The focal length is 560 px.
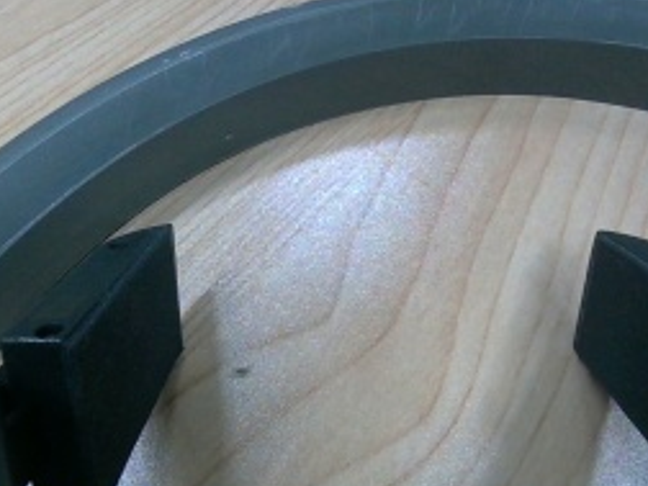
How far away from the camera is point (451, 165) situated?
0.121 m

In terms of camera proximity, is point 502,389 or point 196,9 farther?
point 196,9

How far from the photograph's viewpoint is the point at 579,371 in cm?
10.0

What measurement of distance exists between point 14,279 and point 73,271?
0.028 meters

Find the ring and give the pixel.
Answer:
[325,55]

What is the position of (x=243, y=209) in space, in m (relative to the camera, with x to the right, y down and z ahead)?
(-0.017, -0.007, 0.116)

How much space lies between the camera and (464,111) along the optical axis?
0.128m

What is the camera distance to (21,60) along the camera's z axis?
13.6 centimetres

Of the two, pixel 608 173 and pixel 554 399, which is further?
pixel 608 173

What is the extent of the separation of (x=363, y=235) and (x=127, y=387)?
0.056 meters

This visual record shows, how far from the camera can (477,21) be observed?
0.115m

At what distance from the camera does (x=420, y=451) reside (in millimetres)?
94

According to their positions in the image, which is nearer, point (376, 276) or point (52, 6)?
point (376, 276)

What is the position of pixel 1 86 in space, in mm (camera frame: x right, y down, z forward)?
(-76, -37, 132)

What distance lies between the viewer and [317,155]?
122mm

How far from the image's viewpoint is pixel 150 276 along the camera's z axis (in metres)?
0.081

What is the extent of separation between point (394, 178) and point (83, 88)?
0.249 ft

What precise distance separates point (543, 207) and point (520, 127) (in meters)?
0.021
